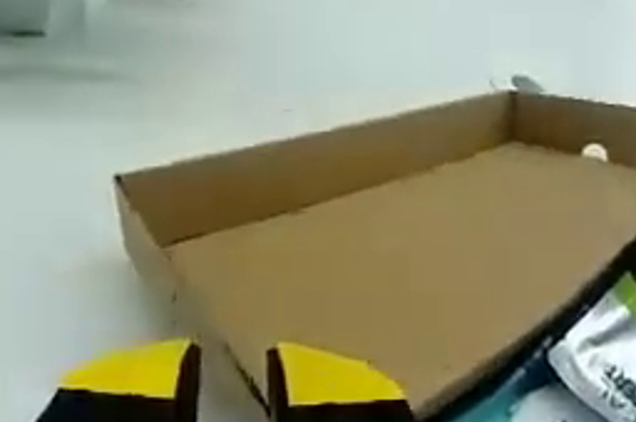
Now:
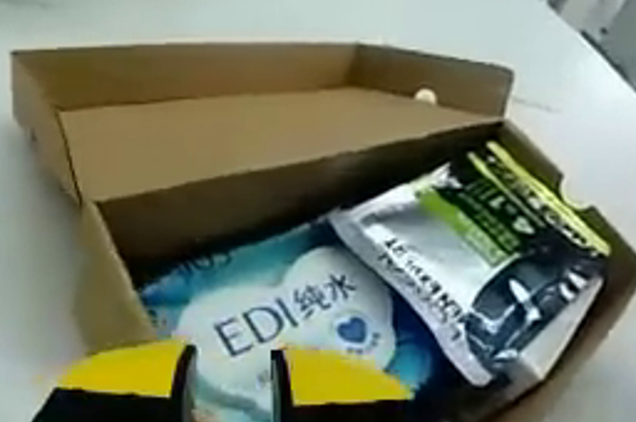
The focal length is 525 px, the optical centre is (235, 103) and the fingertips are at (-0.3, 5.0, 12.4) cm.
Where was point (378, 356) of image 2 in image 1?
out of view
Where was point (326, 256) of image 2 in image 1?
[544, 400]
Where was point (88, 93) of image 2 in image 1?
[210, 216]
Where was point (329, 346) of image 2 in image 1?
out of view
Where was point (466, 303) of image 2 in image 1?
out of view
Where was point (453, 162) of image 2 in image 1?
out of view
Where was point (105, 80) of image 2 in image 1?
[228, 195]
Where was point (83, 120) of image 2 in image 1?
[209, 254]
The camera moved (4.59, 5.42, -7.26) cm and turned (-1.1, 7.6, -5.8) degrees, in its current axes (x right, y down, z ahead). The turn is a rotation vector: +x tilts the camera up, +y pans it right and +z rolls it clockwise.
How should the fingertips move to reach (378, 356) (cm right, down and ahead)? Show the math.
Match in image 1: out of view, so can't triangulate
Estimated depth: about 21.2 cm
Right of the camera: about 6.5 cm
Down from the camera: about 11.5 cm
Offset = (right, down, depth) - fingertips = (6.5, 11.5, 21.2) - (-0.3, 5.0, 12.4) = (6.8, 6.5, 8.8) cm
Would closing now pinch that exact spot? no
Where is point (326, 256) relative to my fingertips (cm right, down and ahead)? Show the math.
Match in image 1: (544, 400)
Lens distortion: too large to triangulate
Estimated depth: about 25.3 cm
Right of the camera: about 4.6 cm
Down from the camera: about 7.7 cm
Offset = (right, down, depth) - fingertips = (4.6, 7.7, 25.3) - (-0.3, 5.0, 12.4) = (4.9, 2.7, 12.9) cm
Would closing now pinch that exact spot? no
